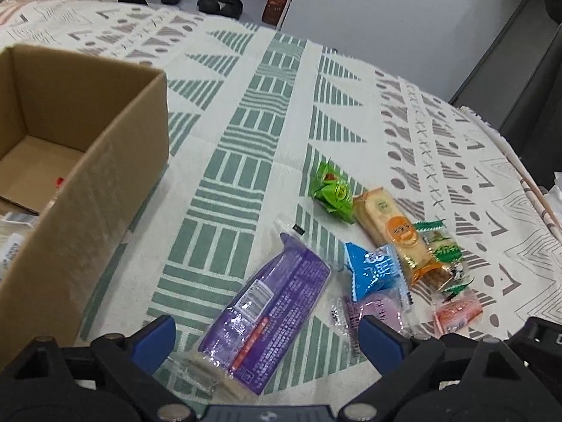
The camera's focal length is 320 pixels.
- Is the purple biscuit pack at pixel x=270, y=322 broader than 9 centimetres? Return a boolean.
= False
- Which vertical direction in the frame gets the purple biscuit pack at pixel x=270, y=322 over to the cardboard box at pixel x=108, y=197?
= up
- With the cardboard box at pixel x=108, y=197 as the reference, is the purple biscuit pack at pixel x=270, y=322 to its left or right in the image?
= right
